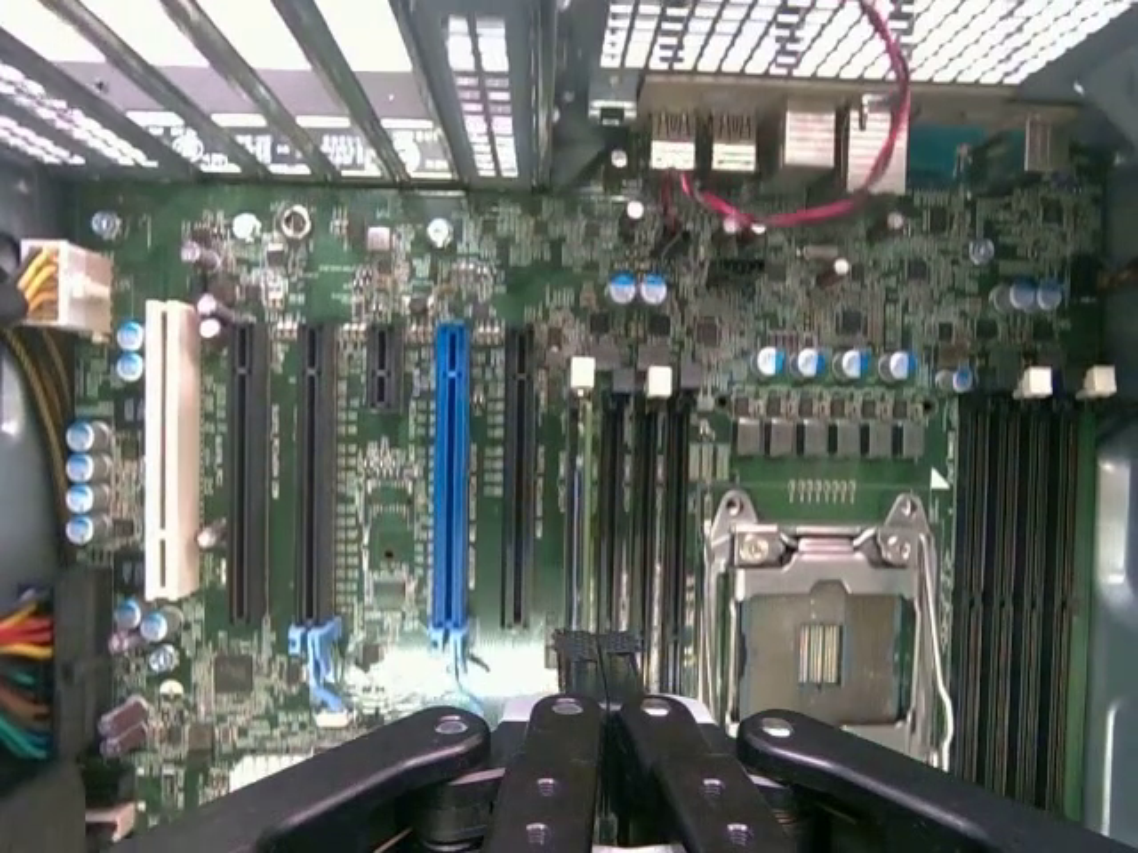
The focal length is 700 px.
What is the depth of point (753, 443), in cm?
21.6
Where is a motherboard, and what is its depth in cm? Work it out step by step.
Location: (432, 434)
Endpoints: (109, 502), (959, 495)
Apparent size = √((959 − 109)² + (502 − 495)²) = 850 px
Actual size ≈ 26.8 cm
Distance from the camera = focal length × actual size ÷ apparent size = 700 × 26.8 ÷ 850 = 22.1 cm
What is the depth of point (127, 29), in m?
0.130
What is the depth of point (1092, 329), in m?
0.226
